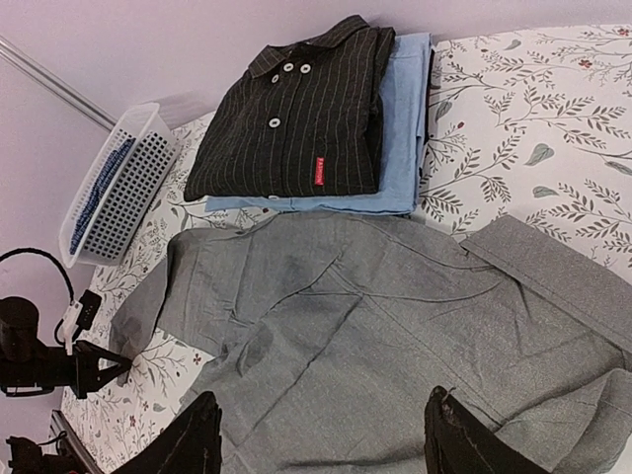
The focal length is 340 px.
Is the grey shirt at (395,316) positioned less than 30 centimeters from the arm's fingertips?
Yes
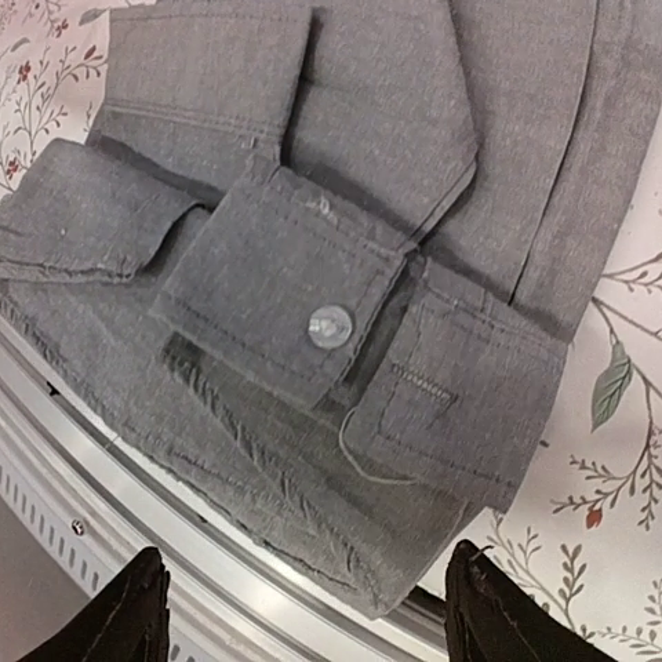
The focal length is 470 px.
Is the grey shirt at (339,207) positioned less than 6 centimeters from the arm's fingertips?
No
